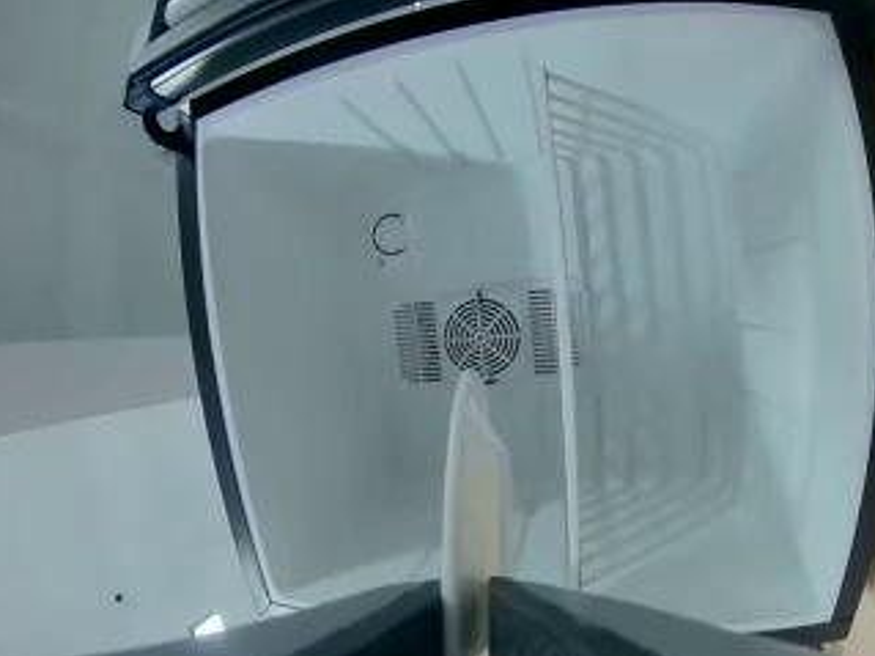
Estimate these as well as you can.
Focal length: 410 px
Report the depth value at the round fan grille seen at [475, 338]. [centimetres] It's 42.1 cm away.
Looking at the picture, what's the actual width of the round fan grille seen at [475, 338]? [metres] 0.079 m wide.
